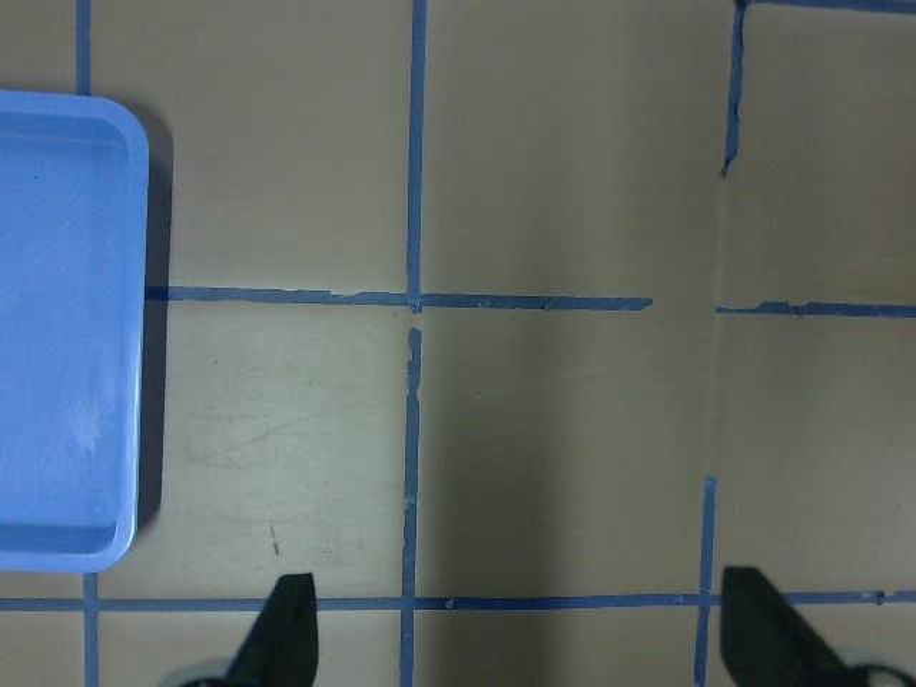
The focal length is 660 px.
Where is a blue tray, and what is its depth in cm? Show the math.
Position in the image: (75, 153)
Opposite edges: (74, 96), (74, 571)
Apparent size = 571 - 96 = 475 px
Real size ≈ 33.1 cm
Distance = focal length × real size / apparent size = 660 × 33.1 / 475 = 46.0 cm
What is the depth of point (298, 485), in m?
0.51
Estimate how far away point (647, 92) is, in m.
0.51
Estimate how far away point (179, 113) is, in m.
0.48
